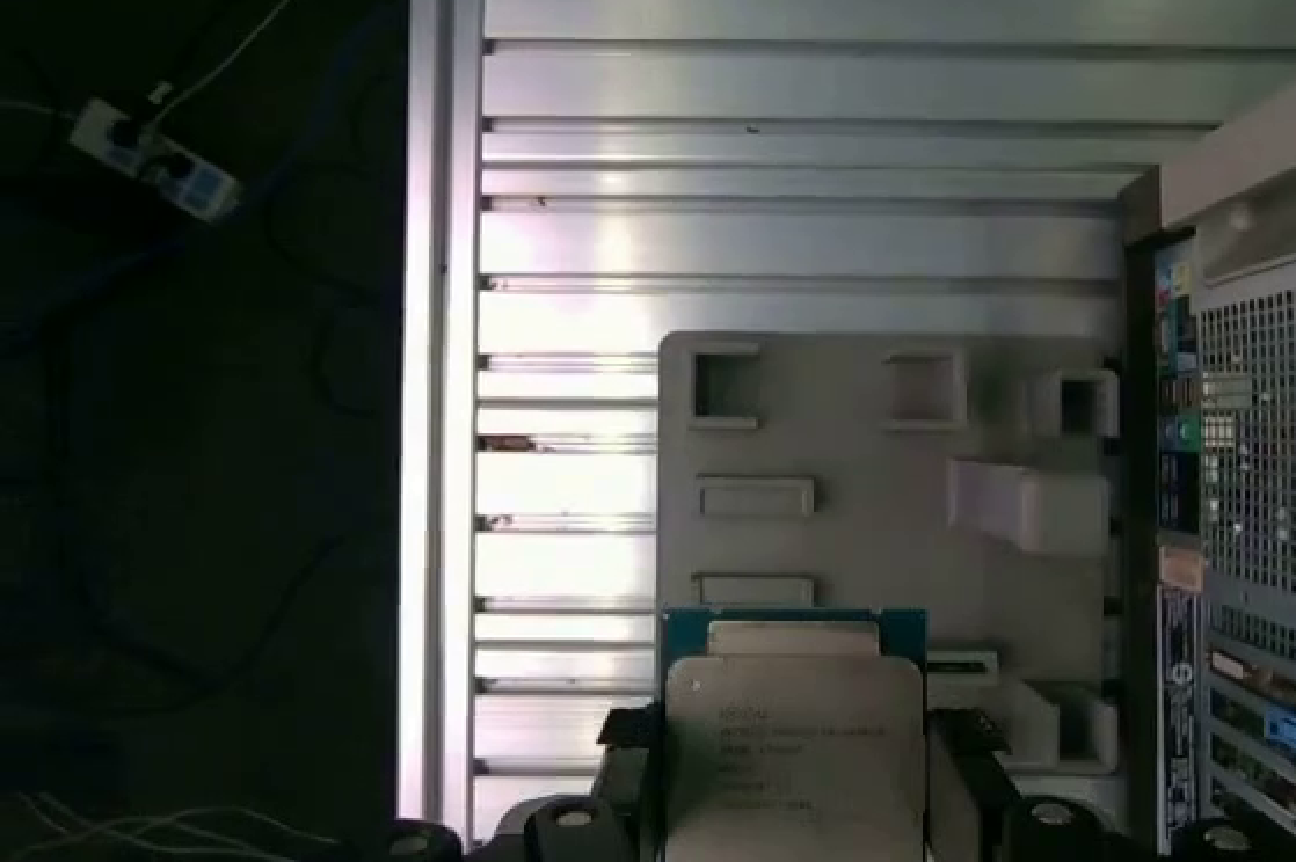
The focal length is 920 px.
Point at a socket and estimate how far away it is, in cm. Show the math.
Position in the image: (202, 191)
Edges: (80, 118), (232, 207)
Apparent span = sqrt((232 - 80)**2 + (207 - 118)**2) = 176 px
Physical span ~ 24.4 cm
Depth = focal length * physical span / apparent span = 920 * 24.4 / 176 = 127.5 cm
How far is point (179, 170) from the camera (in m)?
1.271
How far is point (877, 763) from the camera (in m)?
0.144
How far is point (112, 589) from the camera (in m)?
1.257
